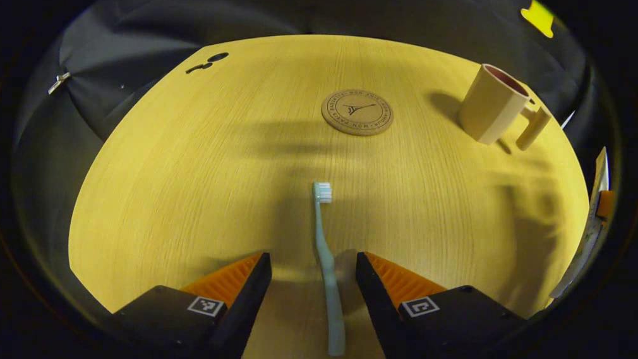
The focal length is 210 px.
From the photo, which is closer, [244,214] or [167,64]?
[244,214]

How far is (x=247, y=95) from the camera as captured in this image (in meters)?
0.264

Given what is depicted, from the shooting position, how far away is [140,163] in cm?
19.9

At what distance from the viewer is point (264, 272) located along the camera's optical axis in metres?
0.125

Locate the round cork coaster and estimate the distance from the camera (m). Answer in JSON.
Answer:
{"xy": [357, 112], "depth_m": 0.242}

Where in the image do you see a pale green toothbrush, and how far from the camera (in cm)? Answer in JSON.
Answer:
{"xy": [326, 264], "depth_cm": 14.7}

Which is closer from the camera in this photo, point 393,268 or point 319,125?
point 393,268

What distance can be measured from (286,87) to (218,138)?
0.136 m

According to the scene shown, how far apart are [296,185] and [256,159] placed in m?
0.056

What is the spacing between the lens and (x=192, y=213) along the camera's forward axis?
17.0 cm

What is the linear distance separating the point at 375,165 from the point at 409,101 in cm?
14.9

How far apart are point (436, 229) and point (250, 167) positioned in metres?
0.197

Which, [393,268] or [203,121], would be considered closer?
[393,268]

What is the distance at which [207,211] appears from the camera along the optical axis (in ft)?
0.568

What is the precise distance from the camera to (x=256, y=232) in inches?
6.50

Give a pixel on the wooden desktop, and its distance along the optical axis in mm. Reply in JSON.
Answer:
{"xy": [214, 169], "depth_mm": 198}

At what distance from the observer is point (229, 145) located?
0.705ft

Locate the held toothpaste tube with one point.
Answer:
(590, 232)

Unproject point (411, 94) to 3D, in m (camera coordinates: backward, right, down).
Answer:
(-0.269, 0.148, -0.150)

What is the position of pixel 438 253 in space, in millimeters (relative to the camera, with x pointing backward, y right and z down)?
(-152, 109, 79)

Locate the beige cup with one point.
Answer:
[493, 103]

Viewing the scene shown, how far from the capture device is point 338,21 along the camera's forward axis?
14.20 inches
